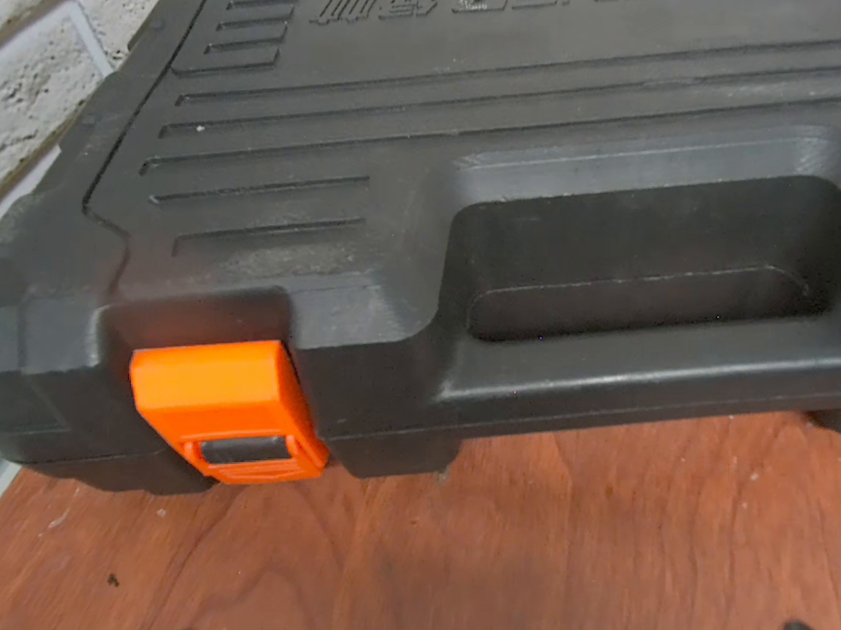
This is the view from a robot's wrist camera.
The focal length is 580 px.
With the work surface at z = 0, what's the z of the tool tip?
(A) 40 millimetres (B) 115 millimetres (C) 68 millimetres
C
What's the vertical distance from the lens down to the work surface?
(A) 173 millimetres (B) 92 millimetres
A
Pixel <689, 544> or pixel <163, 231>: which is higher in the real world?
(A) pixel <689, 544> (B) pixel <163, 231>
B
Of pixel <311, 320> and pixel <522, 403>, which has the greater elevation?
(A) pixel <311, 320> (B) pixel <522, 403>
A
